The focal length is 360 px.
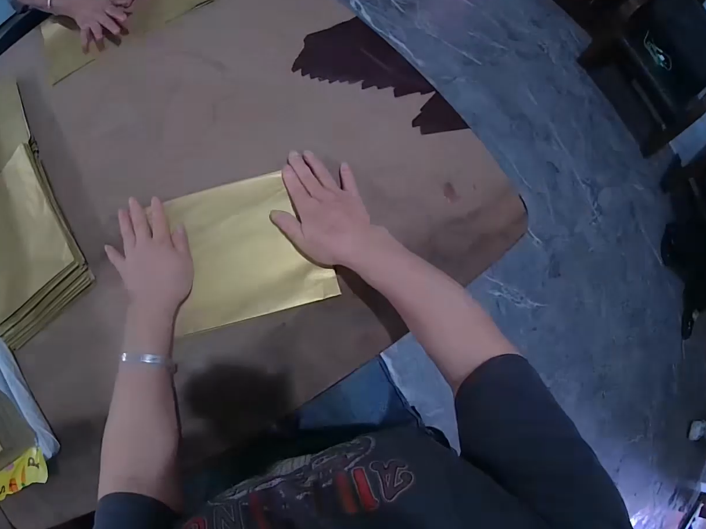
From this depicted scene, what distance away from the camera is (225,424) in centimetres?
36.9

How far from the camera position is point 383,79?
0.506m

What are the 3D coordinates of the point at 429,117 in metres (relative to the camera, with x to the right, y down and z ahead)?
(0.125, -0.222, 0.507)

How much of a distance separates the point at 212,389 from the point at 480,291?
2.818ft

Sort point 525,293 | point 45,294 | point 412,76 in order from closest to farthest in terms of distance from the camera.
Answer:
point 45,294, point 412,76, point 525,293

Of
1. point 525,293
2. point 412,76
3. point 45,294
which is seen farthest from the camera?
point 525,293

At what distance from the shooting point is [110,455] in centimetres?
24.0

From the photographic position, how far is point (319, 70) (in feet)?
1.614

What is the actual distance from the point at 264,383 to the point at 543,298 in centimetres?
96.2

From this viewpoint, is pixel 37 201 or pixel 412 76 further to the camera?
pixel 412 76

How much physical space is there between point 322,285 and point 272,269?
0.062 metres

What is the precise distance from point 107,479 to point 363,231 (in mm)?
377

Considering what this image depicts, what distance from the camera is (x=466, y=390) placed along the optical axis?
0.309m

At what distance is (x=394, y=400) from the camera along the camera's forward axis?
0.475 metres

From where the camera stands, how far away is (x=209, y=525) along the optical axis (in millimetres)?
195

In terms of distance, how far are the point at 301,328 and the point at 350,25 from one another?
19.84 inches

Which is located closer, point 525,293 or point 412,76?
point 412,76

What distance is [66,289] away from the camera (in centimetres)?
34.3

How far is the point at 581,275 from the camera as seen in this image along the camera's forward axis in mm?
1042

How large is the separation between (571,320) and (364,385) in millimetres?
906

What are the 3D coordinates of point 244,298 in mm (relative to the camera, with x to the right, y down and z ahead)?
(-123, 39, 393)

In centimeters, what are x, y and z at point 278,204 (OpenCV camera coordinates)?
(-9.0, -7.5, 42.9)

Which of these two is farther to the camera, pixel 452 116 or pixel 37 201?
pixel 452 116
